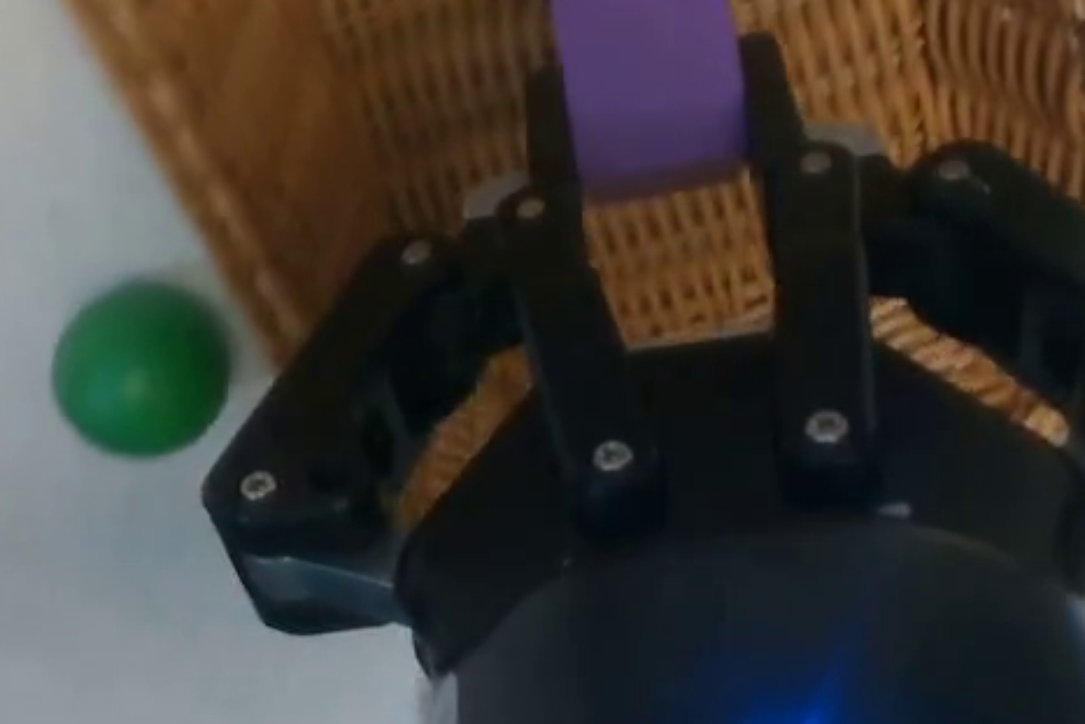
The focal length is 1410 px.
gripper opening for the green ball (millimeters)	43
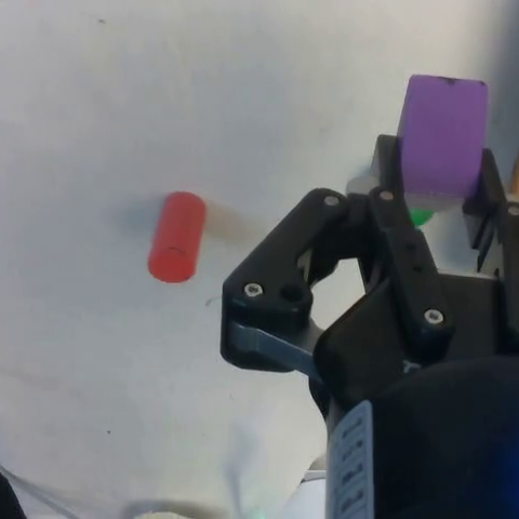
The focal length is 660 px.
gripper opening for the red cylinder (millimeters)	27
